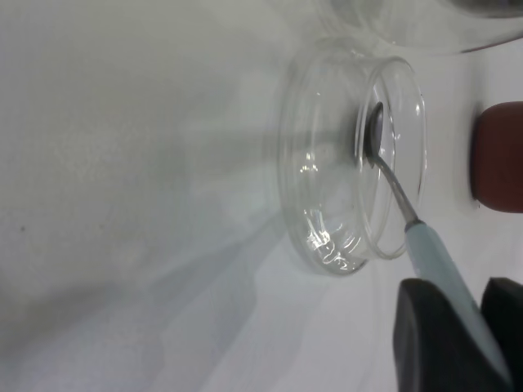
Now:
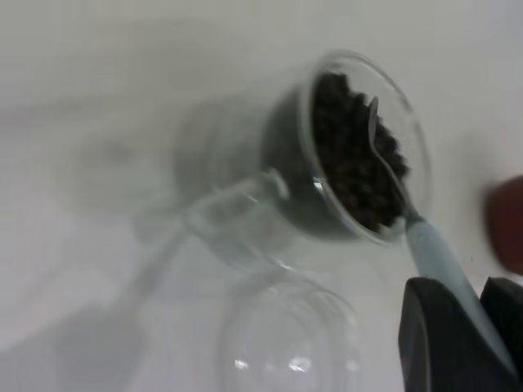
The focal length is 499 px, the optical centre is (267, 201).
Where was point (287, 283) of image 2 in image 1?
[345, 66]
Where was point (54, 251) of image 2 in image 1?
out of view
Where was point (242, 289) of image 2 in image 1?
[309, 34]
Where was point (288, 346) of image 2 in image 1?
[332, 140]
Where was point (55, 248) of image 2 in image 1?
out of view
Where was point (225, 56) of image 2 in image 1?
out of view
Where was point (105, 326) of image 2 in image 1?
out of view
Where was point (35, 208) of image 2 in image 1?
out of view
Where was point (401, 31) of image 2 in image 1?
out of view
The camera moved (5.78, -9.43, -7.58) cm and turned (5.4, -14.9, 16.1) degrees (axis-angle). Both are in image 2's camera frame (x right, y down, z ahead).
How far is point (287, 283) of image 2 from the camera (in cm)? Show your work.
In image 1: (345, 66)
Lens distortion: small
Without the rotation = (345, 66) rotated by (-5.4, 14.9, -16.1) degrees = (444, 72)
Parallax in y = 72 - 283 = -211 px
Pixels from centre = 72 - 201 = -129 px
Depth = (focal length * move down - pixels from centre * move ahead) / parallax = (499 * (-9.43) - (-129) * (-7.58)) / (-211) = (-4705.57 - 977.82) / (-211) = -5683.39 / (-211) = 26.9 cm
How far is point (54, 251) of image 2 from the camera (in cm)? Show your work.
In image 1: out of view, so can't triangulate
Depth ≈ 19.5 cm
